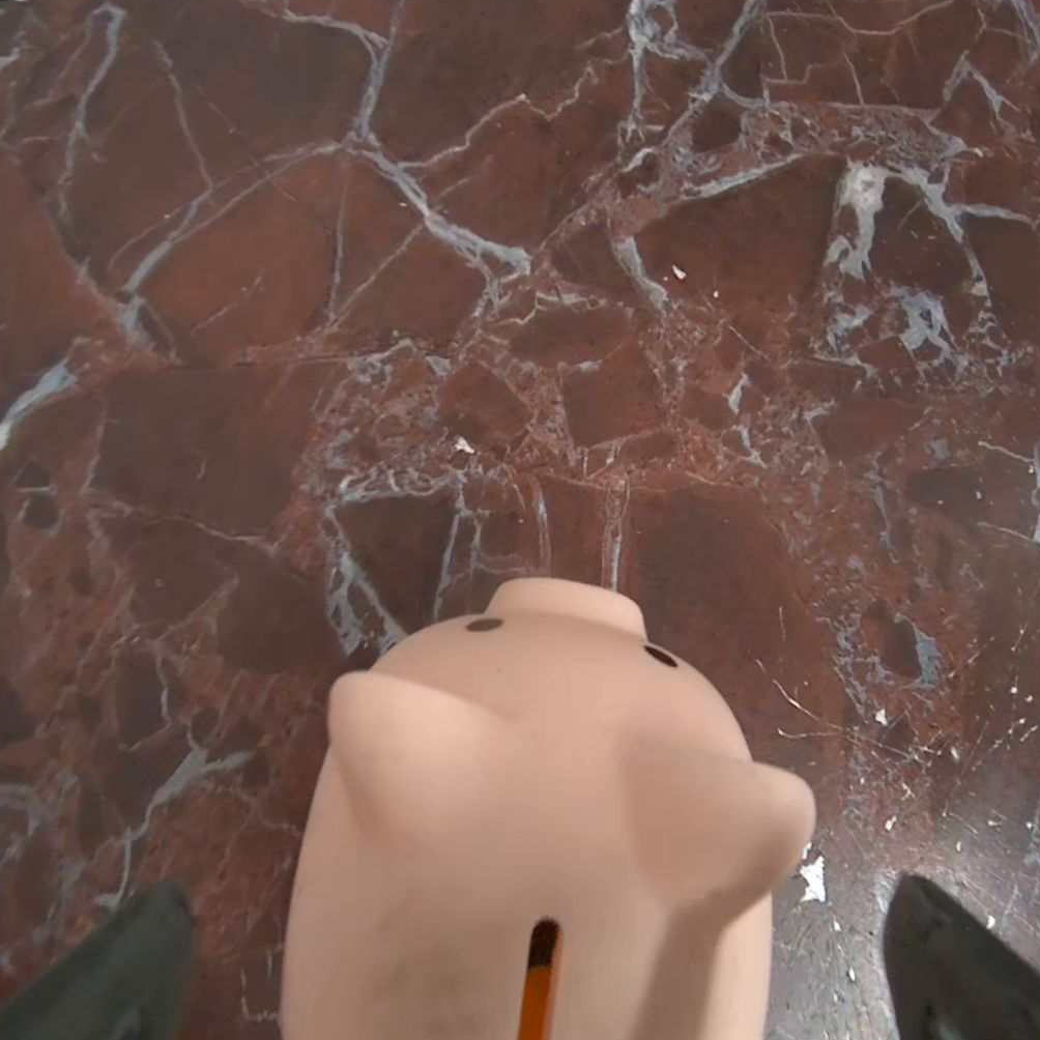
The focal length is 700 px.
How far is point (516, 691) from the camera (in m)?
0.124
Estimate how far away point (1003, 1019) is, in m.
0.071
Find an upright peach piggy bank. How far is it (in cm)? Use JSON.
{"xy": [535, 873], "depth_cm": 11.0}
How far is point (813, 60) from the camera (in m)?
0.293
